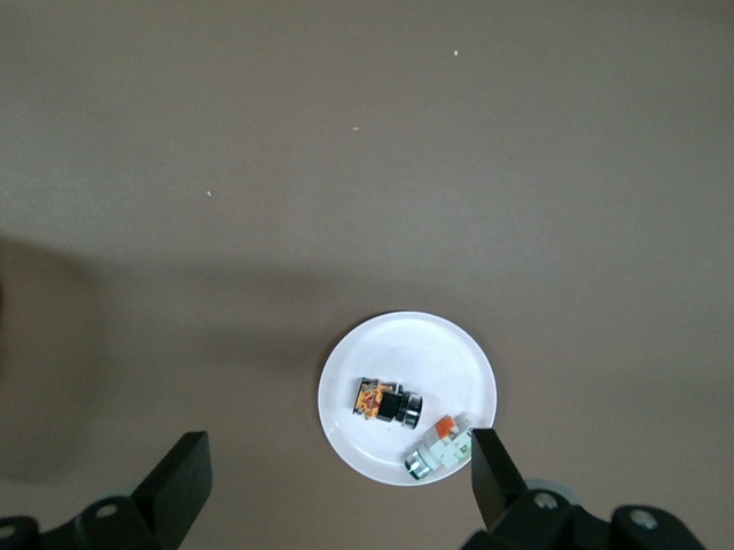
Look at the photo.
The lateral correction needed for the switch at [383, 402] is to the right.
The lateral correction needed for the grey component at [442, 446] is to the right.
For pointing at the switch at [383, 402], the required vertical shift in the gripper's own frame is down.
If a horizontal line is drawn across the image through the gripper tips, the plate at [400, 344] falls above it.
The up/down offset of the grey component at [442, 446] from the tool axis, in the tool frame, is 142 mm down.
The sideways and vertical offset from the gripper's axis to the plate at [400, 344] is 47 mm to the right and 47 mm down.
